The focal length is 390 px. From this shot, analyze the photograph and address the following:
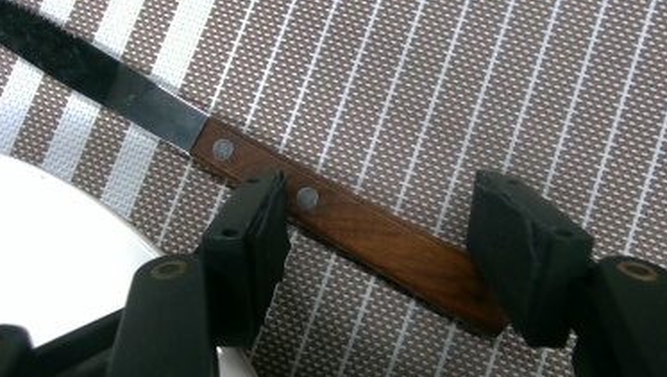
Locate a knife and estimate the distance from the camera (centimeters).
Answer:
(363,233), 10.1 centimeters

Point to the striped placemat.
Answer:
(508, 75)

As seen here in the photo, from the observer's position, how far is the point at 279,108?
122mm

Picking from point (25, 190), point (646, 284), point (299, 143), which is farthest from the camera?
point (299, 143)

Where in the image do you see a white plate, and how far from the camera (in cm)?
(49,236), 9.1 cm

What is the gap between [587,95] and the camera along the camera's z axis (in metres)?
0.112

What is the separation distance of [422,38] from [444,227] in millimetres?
59

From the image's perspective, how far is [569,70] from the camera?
113 mm

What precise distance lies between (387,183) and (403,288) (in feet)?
0.102

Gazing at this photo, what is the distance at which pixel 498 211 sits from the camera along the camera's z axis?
81mm

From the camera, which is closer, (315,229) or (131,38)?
(315,229)

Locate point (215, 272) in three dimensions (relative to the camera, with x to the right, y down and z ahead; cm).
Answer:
(-2.1, 1.5, 7.0)

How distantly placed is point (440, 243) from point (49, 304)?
96mm

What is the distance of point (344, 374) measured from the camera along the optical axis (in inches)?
4.39

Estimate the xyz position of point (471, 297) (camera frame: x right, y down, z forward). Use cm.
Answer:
(3.3, 2.6, 9.1)

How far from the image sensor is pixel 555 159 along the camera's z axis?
0.364 ft

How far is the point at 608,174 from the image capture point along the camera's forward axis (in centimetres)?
10.9

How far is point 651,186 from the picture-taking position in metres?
0.107

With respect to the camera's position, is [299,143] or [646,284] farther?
[299,143]

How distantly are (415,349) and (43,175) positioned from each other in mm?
103
